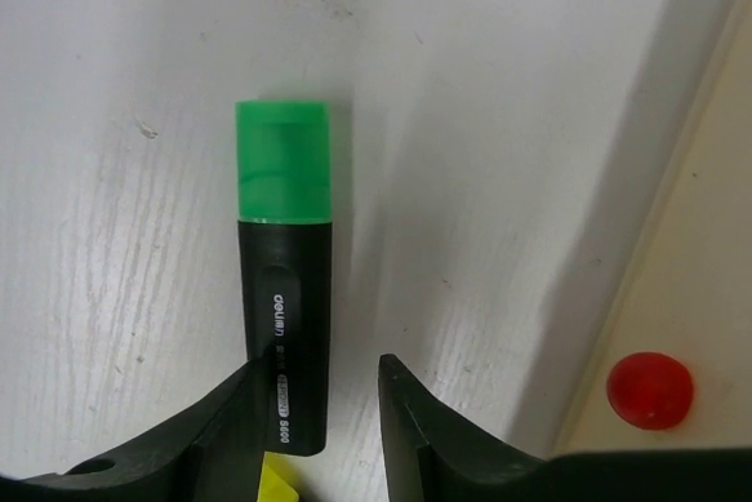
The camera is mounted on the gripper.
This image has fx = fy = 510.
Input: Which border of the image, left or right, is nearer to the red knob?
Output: right
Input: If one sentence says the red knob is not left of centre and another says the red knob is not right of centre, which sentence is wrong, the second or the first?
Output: the second
